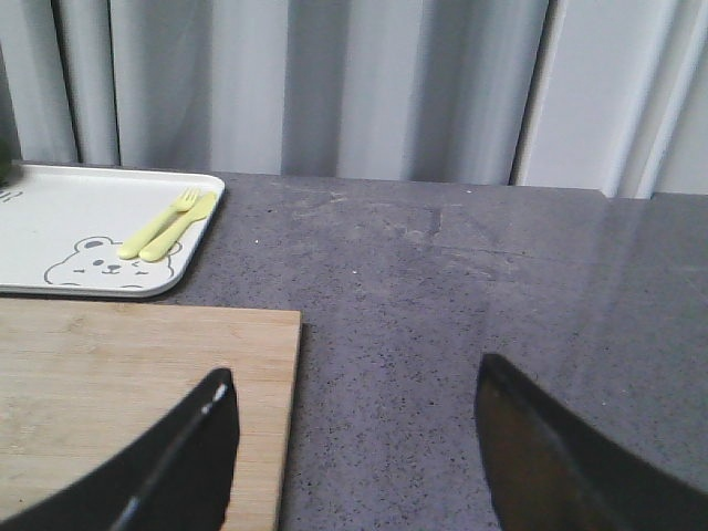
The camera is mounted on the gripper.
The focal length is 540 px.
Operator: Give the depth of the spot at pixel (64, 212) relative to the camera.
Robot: ~24.2 inches.
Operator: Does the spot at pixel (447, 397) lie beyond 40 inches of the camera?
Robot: No.
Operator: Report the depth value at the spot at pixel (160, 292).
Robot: ~19.3 inches.
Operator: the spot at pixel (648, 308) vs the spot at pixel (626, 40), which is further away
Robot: The spot at pixel (626, 40).
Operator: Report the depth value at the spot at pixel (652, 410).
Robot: ~15.9 inches.
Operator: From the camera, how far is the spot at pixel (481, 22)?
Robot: ~26.6 inches.
